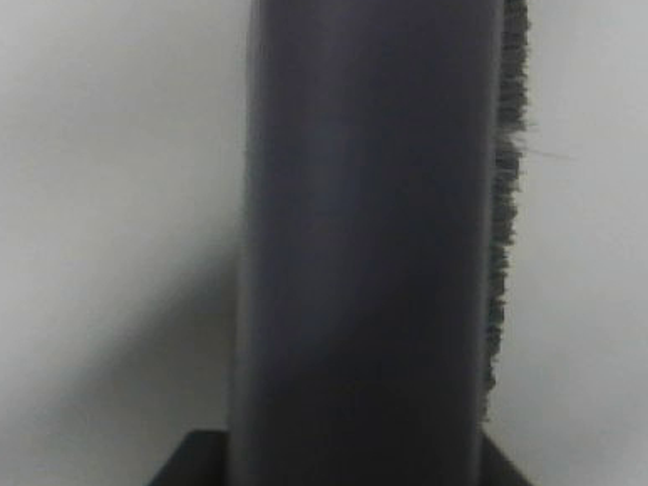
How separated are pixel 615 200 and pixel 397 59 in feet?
0.348

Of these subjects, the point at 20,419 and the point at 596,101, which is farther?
the point at 596,101

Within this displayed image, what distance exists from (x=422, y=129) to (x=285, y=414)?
0.036 m

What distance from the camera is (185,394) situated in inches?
6.28

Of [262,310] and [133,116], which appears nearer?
[262,310]

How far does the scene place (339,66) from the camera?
98 millimetres

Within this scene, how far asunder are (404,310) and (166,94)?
77 mm

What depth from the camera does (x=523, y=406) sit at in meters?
0.186

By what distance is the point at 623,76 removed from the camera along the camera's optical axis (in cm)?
18.3

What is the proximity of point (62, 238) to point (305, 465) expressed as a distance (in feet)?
0.253

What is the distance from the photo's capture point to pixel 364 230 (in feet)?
0.308

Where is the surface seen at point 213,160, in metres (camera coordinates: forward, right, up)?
(0.156, -0.020, 0.015)

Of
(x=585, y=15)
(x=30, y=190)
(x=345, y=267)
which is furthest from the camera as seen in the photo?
(x=585, y=15)

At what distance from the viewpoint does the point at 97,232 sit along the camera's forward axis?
0.151m

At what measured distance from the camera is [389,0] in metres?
0.098

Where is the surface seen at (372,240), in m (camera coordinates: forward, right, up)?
(0.094, 0.005, 0.000)

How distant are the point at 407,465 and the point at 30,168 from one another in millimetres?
89

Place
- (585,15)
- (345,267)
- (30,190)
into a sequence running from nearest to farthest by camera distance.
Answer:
(345,267) → (30,190) → (585,15)

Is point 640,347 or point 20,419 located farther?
point 640,347

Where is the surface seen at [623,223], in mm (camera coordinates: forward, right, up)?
(188, 67, 4)

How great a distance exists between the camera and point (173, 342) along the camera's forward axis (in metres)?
0.157

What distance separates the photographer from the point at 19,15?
0.142 m

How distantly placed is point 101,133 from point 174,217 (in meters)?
0.020
